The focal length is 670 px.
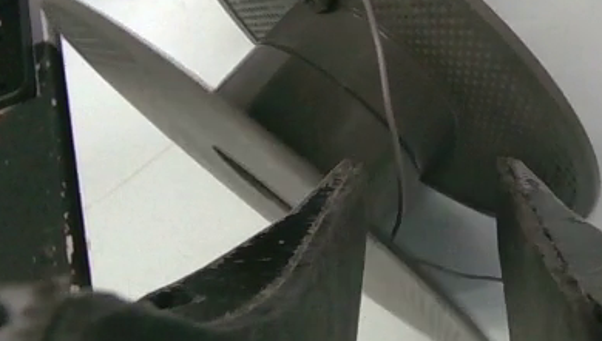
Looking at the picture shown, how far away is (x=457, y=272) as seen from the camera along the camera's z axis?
1.047 feet

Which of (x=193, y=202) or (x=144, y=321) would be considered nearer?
(x=144, y=321)

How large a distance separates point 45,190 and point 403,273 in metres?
0.276

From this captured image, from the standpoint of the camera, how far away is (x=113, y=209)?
39.1cm

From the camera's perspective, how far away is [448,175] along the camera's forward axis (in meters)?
0.261

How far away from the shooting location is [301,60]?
0.749 feet

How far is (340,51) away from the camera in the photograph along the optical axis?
0.738ft

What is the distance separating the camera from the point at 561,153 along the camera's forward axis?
0.648 ft

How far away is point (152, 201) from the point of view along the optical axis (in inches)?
15.18

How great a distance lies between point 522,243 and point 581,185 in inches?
4.44

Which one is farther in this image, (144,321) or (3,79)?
(3,79)

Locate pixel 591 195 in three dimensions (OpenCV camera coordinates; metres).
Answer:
(0.096, 0.009, 0.210)

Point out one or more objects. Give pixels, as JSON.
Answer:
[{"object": "cable", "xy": [382, 71]}]

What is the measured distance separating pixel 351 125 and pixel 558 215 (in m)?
0.124

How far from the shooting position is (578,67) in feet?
1.129

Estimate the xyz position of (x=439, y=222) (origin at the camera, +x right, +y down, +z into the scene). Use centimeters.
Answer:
(7.0, 2.6, 33.2)

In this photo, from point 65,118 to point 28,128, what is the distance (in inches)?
0.81

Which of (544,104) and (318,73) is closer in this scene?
(544,104)
